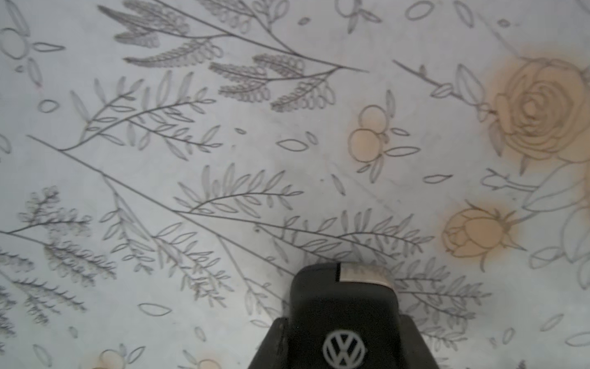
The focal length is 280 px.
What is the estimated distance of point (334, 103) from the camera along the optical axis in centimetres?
8.0

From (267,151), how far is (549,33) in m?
0.09

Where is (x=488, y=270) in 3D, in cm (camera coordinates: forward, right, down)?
(8.4, 6.4, 2.7)

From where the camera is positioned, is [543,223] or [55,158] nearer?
[543,223]

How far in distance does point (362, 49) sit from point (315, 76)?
15 millimetres

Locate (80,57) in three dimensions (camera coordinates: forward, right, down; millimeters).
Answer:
(91, -61, -35)

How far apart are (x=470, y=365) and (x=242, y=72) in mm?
121

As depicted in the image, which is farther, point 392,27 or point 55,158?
point 55,158

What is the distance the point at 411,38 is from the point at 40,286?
148 mm

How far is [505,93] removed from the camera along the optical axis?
0.229ft

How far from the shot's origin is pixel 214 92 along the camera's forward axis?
8.6 cm

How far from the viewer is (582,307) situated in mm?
81

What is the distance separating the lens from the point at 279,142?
86 millimetres

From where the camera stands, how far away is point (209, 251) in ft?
0.33

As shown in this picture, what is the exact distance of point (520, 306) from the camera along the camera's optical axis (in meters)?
0.09

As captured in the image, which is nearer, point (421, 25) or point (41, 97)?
point (421, 25)

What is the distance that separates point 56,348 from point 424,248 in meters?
0.14

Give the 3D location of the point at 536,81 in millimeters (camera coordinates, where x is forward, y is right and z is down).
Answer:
(67, 68, -27)

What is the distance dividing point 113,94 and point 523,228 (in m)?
0.13

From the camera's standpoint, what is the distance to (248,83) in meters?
0.08

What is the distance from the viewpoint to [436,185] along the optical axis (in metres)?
0.08
